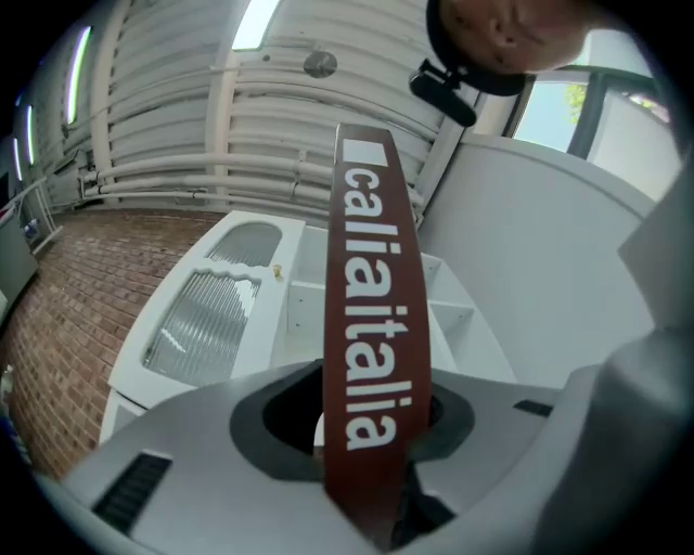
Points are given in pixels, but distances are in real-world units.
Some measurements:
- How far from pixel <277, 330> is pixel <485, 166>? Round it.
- 149 cm
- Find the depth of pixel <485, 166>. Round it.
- 81 cm
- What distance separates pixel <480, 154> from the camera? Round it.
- 83 cm
